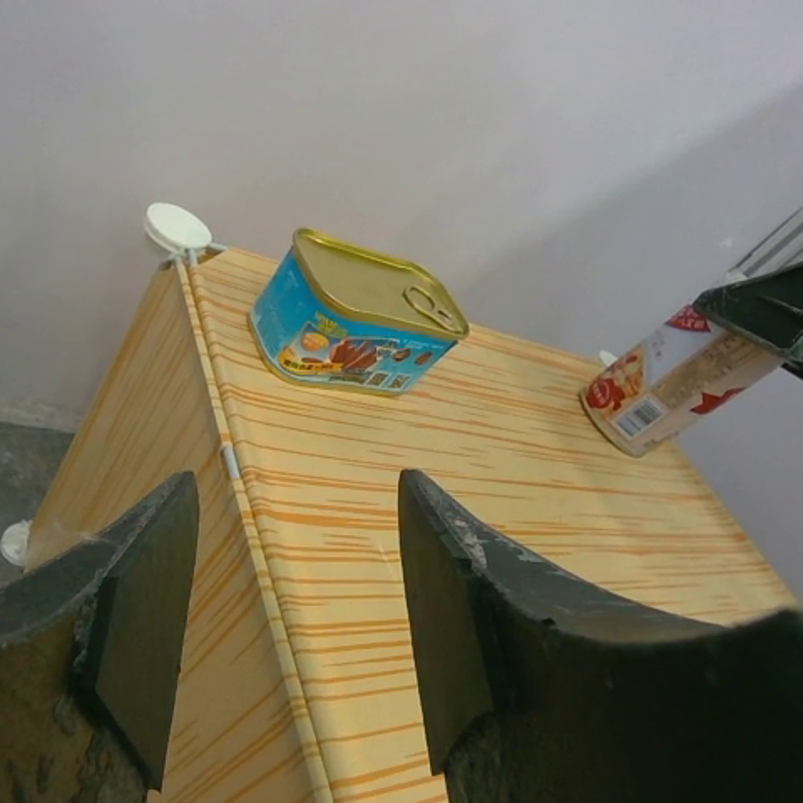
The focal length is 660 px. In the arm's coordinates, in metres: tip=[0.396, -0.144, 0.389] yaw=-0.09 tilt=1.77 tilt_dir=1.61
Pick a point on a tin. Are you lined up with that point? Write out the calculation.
Tin: pixel (353, 318)
Spot straight below the gripper: (169, 638)
Error right in the picture ≈ 0.038 m
Error up in the picture ≈ 0.136 m
Picture right, in the arm's axes = (cos(yaw), sin(yaw)) = (cos(-0.09), sin(-0.09)) = (0.996, -0.090)
Picture up, in the arm's axes = (-sin(yaw), cos(yaw)) = (0.090, 0.996)
Move = error right · picture right + error up · picture up = 0.038 · (0.996, -0.090) + 0.136 · (0.090, 0.996) = (0.050, 0.132) m
Goal = tip + move = (0.396, -0.144) + (0.050, 0.132) = (0.446, -0.012) m
Length of the move = √(0.050² + 0.132²) = 0.141 m
Lined up (within 0.02 m)? 0.141 ≥ 0.02, so no
